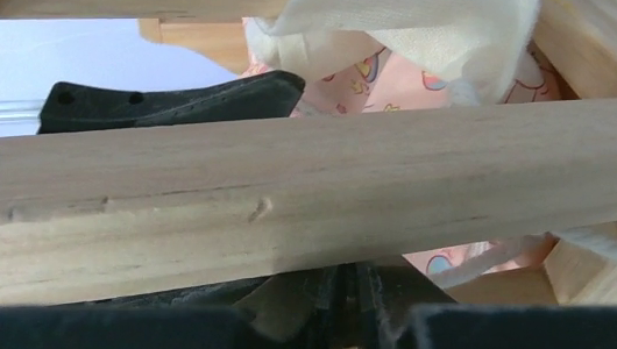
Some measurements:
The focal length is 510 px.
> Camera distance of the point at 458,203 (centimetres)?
Around 8.9 centimetres
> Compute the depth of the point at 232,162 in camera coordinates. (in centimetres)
Around 8.1 centimetres
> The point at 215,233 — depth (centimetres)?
Around 8.2 centimetres
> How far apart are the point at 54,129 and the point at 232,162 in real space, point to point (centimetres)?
Around 17.8 centimetres
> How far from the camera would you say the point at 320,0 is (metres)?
Around 0.117 metres
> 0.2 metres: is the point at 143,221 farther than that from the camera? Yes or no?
No
